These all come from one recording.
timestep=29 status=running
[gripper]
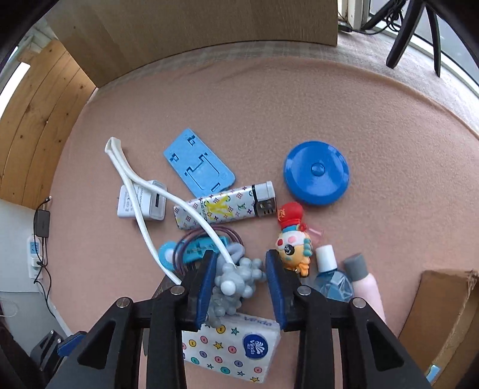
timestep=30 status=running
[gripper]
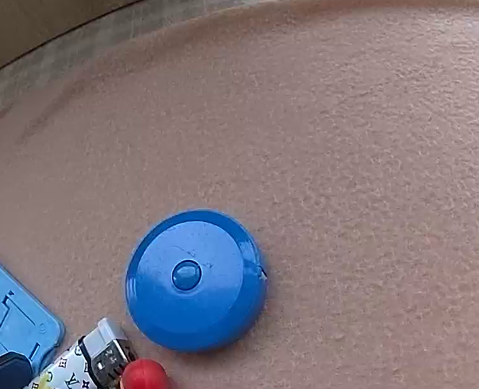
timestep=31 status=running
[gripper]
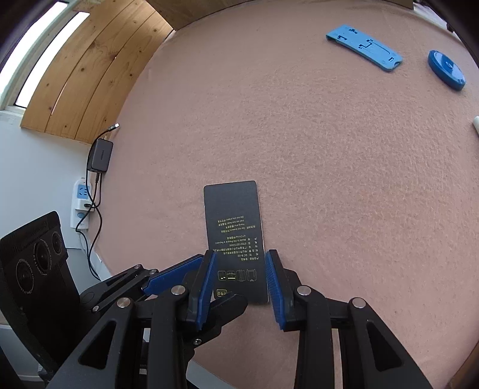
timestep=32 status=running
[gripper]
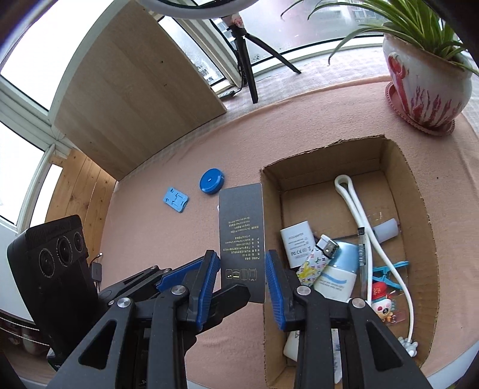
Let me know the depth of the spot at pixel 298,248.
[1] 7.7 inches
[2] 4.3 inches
1
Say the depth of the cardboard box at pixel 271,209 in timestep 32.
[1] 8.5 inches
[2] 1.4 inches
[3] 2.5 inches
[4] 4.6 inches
1
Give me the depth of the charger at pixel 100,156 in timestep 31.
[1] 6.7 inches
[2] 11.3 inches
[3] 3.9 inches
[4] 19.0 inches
2
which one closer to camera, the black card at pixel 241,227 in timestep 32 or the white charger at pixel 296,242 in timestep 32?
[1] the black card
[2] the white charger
1
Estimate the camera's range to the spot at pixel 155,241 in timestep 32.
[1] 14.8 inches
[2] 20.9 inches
1
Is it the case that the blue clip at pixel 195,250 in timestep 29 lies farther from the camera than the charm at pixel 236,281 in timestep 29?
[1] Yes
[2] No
1
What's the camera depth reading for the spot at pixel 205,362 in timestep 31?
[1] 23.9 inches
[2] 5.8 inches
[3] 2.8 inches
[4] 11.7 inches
2
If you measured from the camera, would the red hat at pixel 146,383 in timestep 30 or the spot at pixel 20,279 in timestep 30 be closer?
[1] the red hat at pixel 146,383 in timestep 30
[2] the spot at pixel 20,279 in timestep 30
1
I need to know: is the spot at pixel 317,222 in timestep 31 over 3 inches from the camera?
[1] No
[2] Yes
2
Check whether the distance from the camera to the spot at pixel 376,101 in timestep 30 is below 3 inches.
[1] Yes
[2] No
2
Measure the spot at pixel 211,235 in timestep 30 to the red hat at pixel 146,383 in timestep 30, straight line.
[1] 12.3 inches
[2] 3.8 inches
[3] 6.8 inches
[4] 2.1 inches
4
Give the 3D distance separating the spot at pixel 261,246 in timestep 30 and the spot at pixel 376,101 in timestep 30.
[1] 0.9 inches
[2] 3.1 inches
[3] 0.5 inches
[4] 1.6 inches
2
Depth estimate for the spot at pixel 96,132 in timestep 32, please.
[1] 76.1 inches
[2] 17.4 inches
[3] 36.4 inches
2
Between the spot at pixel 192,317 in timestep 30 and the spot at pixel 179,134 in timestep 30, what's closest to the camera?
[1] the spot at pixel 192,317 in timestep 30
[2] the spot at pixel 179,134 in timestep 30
1
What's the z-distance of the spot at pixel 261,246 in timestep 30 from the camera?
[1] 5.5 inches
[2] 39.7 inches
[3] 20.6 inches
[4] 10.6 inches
1
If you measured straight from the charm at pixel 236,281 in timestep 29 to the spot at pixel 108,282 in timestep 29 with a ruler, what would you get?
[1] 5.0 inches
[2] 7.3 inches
2
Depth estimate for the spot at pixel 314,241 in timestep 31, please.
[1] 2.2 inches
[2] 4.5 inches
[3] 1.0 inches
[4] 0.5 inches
2
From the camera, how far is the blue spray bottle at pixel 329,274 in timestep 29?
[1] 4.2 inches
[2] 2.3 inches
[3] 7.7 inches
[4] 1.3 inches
1
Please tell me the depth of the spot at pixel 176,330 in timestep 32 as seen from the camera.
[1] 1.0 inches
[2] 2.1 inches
2
